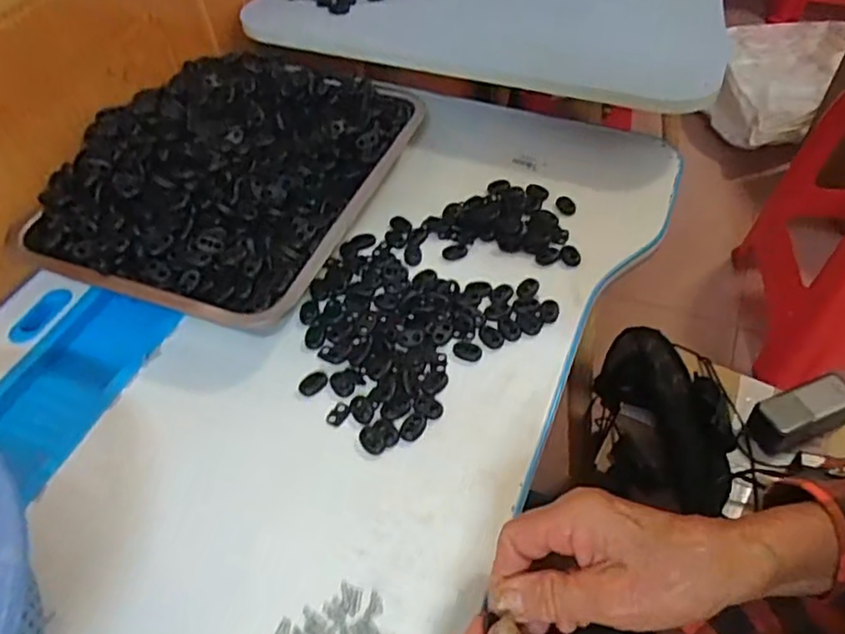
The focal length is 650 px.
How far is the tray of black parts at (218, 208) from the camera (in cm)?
53.7
